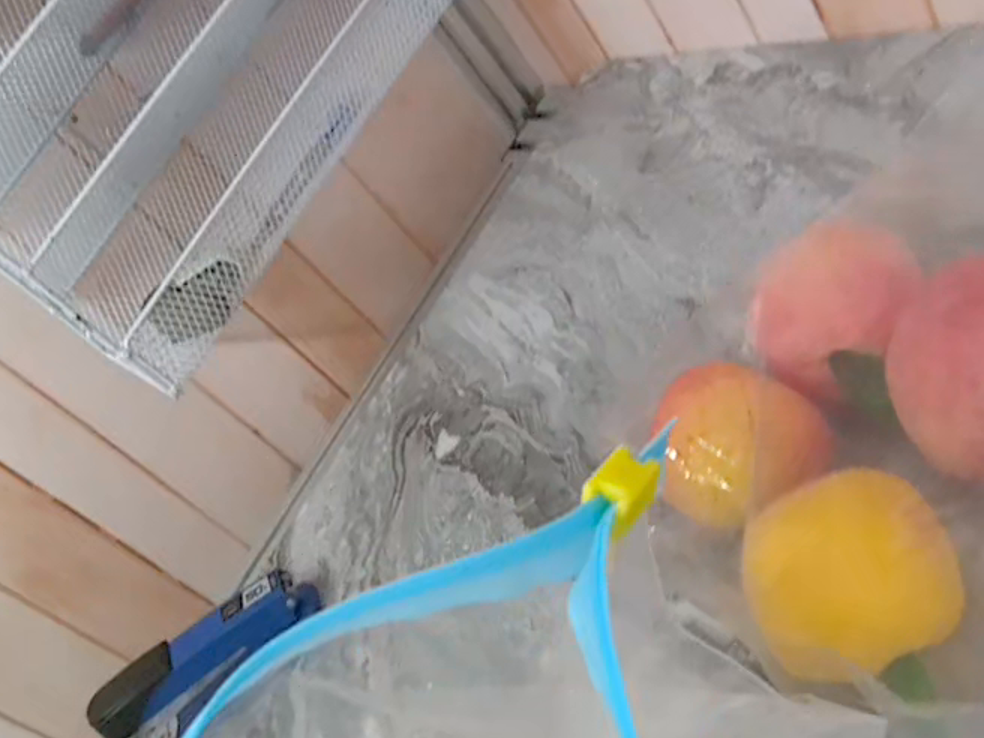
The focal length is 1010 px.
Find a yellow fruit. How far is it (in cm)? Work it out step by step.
Location: (849, 549)
Edges: (758, 623), (943, 527)
Size in pixels = sqrt((943 - 758)**2 + (623 - 527)**2) = 208 px
Actual size ~ 7.0 cm
Distance = focal length * actual size / size in pixels = 1010 * 7.0 / 208 = 34.0 cm
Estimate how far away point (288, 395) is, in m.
0.79
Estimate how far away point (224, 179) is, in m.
0.65
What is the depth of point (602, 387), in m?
0.57
